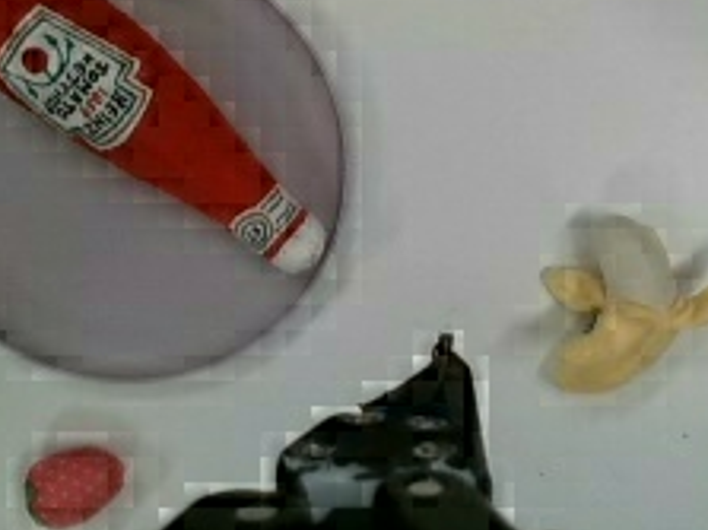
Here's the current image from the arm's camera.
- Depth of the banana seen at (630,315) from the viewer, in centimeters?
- Maybe 53.3 centimeters.
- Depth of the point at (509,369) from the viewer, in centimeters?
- Maybe 55.6 centimeters.
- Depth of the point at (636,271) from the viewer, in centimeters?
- Maybe 53.6 centimeters.
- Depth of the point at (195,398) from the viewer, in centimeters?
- Maybe 56.4 centimeters.
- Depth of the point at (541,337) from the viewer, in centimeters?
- Maybe 55.3 centimeters.
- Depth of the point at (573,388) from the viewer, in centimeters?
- Maybe 55.5 centimeters.
